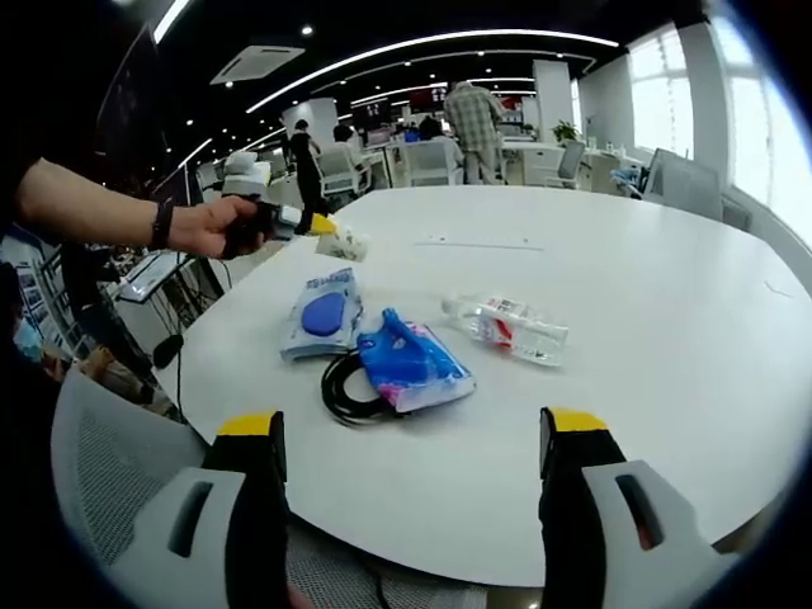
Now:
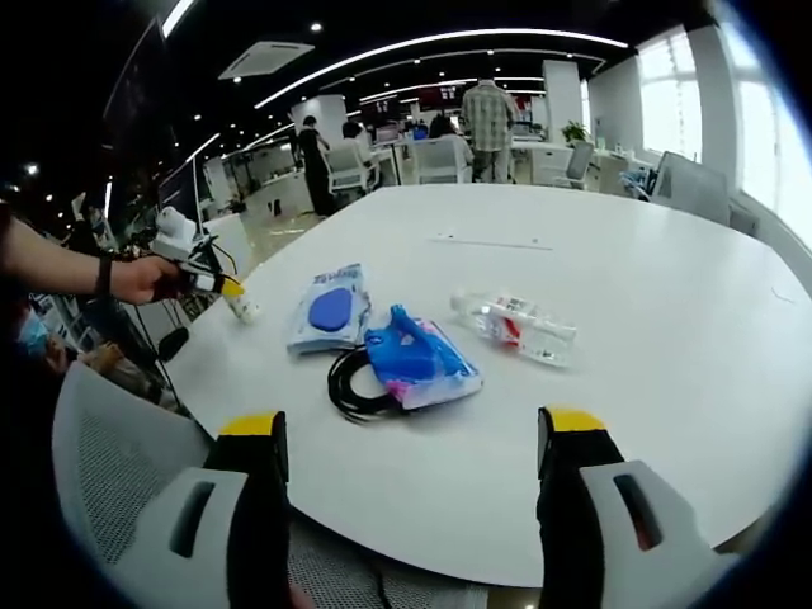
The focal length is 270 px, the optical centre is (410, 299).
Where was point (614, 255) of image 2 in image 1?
[606, 254]
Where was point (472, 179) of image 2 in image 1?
[463, 180]
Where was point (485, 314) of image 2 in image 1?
[477, 315]
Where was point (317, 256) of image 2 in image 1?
[310, 261]
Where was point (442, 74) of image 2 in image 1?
[432, 76]
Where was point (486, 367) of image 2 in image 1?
[479, 369]
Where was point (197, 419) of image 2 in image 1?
[193, 426]
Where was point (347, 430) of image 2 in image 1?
[341, 434]
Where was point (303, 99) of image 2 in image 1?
[295, 103]
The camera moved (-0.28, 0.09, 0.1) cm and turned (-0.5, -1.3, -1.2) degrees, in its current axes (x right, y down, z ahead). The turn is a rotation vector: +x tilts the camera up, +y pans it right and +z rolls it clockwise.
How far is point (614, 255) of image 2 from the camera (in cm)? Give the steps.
Same point in image 1: (606, 254)
Lens distortion: too large to triangulate
Depth ≈ 44.9 cm
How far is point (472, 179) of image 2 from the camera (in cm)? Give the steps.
Same point in image 1: (463, 180)
Lens distortion: too large to triangulate
Depth ≈ 249.4 cm
